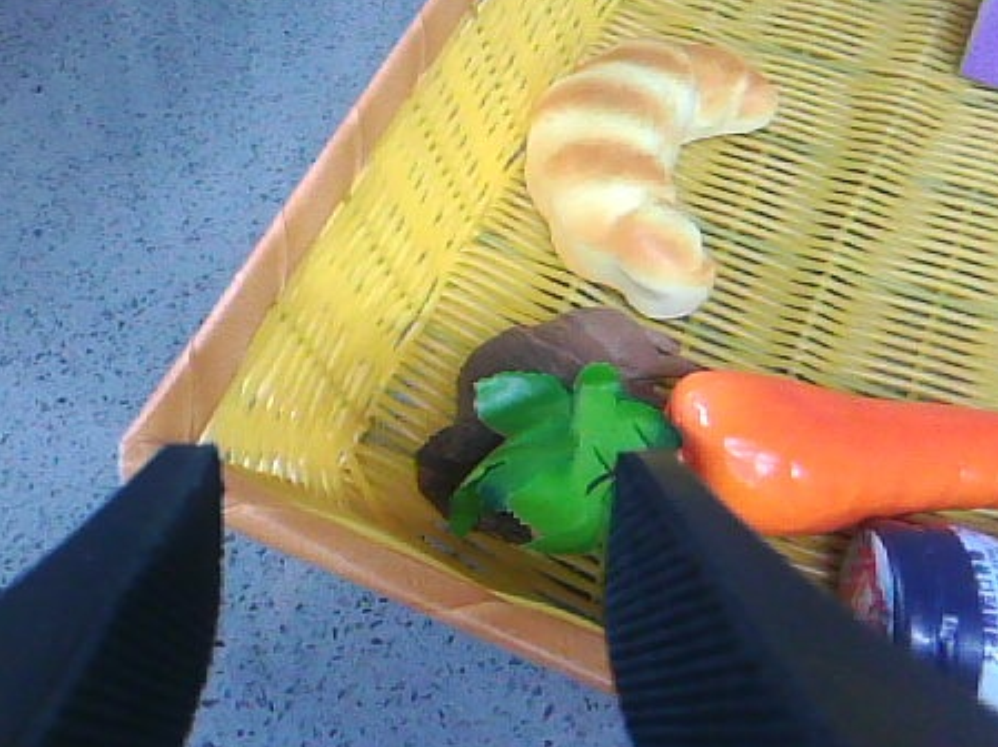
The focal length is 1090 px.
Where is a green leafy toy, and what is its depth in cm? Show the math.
Pixel: (565, 436)
Edges: (547, 553), (587, 366)
Apparent size = sqrt((587 - 547)^2 + (553 - 366)^2) = 191 px
Real size: about 4.6 cm
Depth = focal length * real size / apparent size = 1090 * 4.6 / 191 = 26.3 cm
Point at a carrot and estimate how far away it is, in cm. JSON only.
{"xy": [803, 459], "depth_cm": 26.4}
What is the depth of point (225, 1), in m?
0.44
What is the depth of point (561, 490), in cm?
24.2
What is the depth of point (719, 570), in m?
0.09
